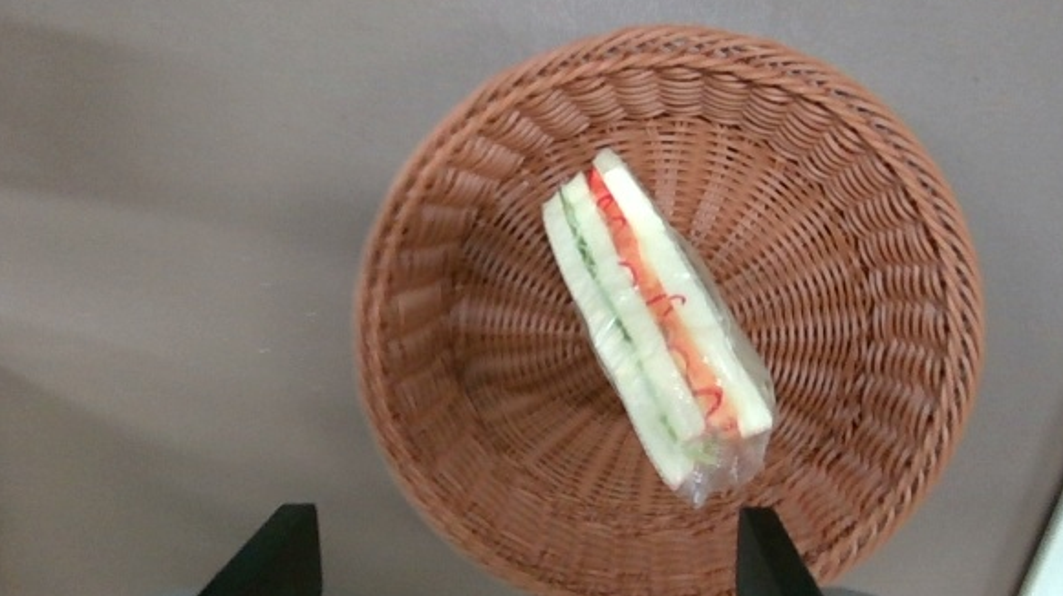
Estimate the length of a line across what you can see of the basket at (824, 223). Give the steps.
Physical size ≈ 28.9 cm
Edges: (374, 427), (962, 220)
Apparent size = √((962 - 374)² + (427 - 220)²) = 623 px
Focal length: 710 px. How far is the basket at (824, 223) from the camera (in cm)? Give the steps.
Distance from the camera = focal length · physical size / apparent size = 710 · 28.9 / 623 = 32.9 cm
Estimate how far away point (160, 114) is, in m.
0.37
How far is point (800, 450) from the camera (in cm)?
38.1
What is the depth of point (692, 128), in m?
0.35
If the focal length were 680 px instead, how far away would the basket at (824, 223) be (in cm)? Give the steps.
Distance from the camera = focal length · physical size / apparent size = 680 · 28.9 / 623 = 31.5 cm
